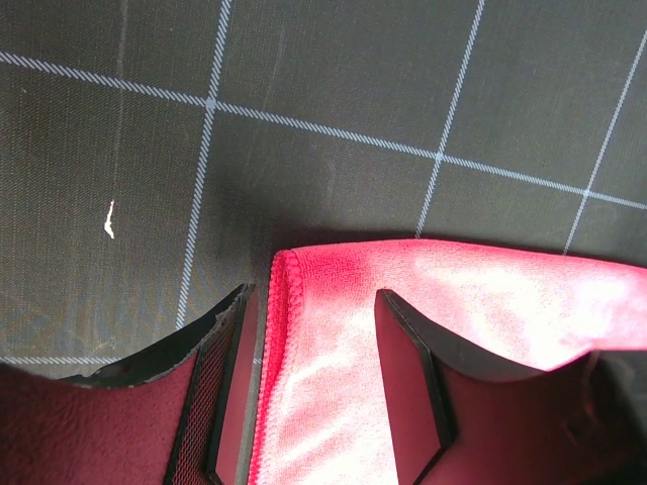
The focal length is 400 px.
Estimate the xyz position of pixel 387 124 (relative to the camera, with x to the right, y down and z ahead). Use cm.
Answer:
(2.7, -5.2, 17.2)

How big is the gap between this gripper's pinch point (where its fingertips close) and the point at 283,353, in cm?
3.7

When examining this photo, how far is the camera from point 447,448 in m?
0.068

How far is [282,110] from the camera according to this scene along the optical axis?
15.6cm

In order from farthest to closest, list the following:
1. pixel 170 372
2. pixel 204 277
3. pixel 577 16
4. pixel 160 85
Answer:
pixel 577 16 > pixel 204 277 > pixel 160 85 > pixel 170 372

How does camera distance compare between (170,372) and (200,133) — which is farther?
(200,133)

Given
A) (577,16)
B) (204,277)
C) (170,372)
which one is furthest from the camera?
(577,16)

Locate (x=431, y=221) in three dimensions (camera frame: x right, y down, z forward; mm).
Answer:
(52, -11, 195)

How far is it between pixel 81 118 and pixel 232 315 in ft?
0.291

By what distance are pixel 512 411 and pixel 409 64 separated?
0.153 meters

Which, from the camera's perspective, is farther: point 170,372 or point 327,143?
point 327,143

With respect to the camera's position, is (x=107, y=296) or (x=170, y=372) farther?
(x=107, y=296)

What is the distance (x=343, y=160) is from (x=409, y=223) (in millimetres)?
47

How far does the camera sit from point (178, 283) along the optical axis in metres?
0.163

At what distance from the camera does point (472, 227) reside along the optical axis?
0.671ft

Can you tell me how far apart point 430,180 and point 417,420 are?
0.126 metres

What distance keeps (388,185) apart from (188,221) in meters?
0.088

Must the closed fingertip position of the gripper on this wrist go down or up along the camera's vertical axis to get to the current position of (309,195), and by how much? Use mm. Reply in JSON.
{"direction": "up", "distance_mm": 39}

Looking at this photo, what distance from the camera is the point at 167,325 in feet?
0.546

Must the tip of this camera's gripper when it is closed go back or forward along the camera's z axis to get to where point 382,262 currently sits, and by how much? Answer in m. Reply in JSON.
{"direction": "forward", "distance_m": 0.030}

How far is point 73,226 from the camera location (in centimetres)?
14.4

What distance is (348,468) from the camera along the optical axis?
21.4cm

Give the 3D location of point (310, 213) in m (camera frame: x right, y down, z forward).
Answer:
(-0.006, -0.013, 0.173)

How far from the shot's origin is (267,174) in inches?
6.36

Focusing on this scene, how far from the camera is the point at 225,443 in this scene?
9.8 cm

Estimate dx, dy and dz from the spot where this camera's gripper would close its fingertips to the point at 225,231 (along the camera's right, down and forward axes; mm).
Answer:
(-37, -23, 14)

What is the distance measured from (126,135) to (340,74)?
0.277 feet
